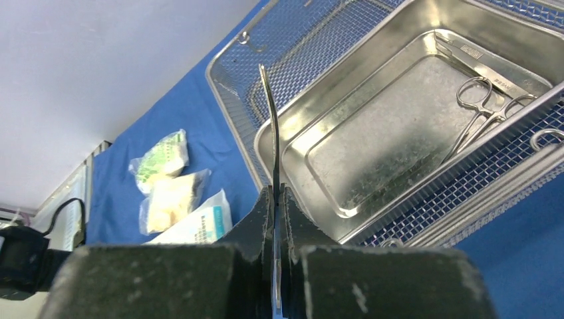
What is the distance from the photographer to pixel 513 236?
20.2 centimetres

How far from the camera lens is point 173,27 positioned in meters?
0.564

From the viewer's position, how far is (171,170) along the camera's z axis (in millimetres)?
430

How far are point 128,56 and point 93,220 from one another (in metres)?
0.325

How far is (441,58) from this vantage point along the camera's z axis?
28.1cm

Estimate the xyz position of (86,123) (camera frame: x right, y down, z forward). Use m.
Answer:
(-0.433, -0.082, 0.635)

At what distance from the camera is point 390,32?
0.291m

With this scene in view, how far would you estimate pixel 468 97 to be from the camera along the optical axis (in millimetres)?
252

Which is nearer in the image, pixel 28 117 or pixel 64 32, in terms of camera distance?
pixel 64 32

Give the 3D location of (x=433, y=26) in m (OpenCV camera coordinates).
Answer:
(0.157, -0.138, 0.292)

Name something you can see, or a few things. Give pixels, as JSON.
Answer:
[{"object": "slim steel instrument", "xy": [275, 126]}]

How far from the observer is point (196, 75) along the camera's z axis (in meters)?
0.548

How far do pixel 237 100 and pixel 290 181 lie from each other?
15.4 centimetres

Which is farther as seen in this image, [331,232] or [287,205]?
[331,232]

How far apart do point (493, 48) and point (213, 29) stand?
19.91 inches

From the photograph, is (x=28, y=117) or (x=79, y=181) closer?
(x=28, y=117)

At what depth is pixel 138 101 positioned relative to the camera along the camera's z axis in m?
0.643

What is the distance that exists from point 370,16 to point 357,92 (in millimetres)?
114
